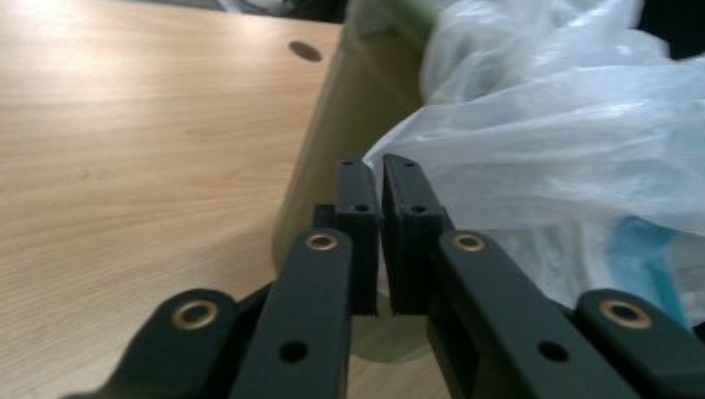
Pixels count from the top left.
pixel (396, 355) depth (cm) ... 24.1
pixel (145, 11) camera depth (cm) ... 40.7
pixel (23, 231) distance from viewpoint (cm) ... 20.9
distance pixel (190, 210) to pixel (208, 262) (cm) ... 4.4
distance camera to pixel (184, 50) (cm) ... 39.0
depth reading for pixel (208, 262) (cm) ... 24.5
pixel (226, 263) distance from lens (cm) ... 25.0
